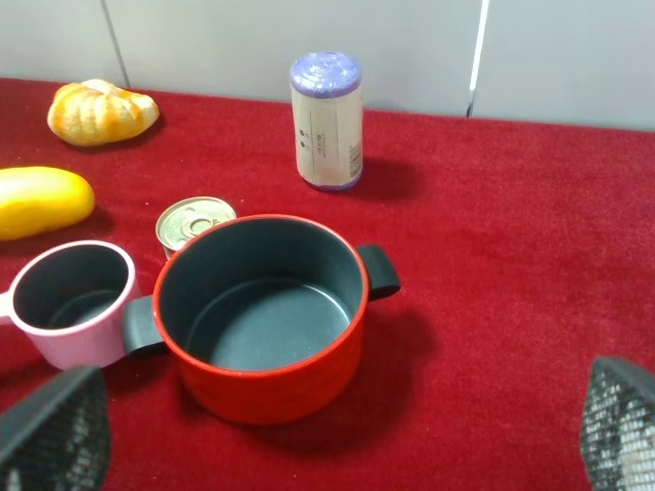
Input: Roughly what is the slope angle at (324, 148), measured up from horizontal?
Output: around 89°
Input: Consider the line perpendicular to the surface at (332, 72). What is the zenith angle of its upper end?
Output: around 6°
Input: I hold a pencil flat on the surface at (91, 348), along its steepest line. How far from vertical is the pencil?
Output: around 4°
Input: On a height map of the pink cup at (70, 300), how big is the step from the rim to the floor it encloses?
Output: around 0.05 m
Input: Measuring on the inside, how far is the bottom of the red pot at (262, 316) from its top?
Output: around 0.07 m
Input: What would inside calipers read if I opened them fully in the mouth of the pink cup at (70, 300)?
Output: around 0.08 m
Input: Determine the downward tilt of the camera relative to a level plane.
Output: around 45°
